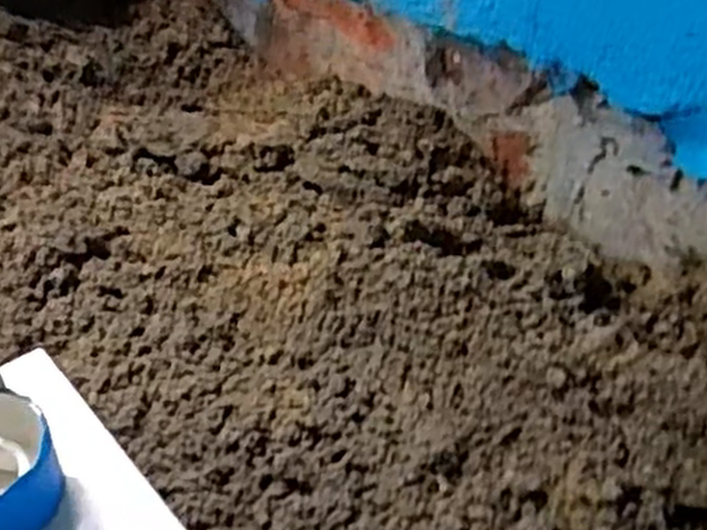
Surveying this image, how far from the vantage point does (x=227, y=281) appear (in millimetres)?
609

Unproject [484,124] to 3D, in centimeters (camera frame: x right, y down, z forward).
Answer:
(9.8, -10.6, 70.7)

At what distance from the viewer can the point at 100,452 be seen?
1.665 feet

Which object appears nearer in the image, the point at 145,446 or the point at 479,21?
the point at 145,446

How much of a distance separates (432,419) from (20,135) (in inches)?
16.43

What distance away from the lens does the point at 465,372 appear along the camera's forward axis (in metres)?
0.54

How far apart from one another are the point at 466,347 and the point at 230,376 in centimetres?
14.0

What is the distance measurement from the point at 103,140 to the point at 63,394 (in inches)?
10.44

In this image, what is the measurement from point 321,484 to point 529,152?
0.32 metres

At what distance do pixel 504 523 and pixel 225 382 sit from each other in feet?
0.59

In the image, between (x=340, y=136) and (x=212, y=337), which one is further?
(x=340, y=136)

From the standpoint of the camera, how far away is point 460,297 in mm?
559

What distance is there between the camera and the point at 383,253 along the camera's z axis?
0.59m

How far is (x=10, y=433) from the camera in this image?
19.17 inches

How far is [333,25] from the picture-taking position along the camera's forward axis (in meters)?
0.81

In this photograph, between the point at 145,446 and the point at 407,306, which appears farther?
the point at 407,306

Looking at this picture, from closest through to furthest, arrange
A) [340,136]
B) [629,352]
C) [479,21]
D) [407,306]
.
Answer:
[629,352] → [407,306] → [479,21] → [340,136]

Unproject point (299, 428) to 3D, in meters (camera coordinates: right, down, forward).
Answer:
(-0.030, 0.091, 0.517)

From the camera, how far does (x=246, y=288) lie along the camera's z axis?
0.60 meters

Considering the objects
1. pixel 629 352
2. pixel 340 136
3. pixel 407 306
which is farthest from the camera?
pixel 340 136

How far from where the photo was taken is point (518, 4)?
0.60 metres

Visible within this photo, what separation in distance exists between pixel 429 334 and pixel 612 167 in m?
0.18

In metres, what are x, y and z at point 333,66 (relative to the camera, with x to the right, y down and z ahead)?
(-0.018, -0.173, 0.807)
